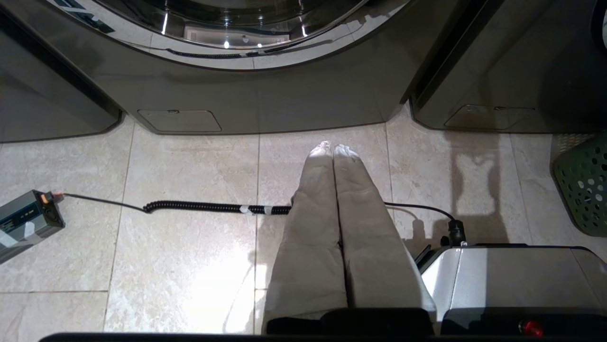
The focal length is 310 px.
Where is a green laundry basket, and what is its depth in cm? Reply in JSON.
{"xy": [580, 165], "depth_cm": 70.5}
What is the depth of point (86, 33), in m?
0.444
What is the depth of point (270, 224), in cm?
75.7
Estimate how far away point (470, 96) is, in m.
0.659
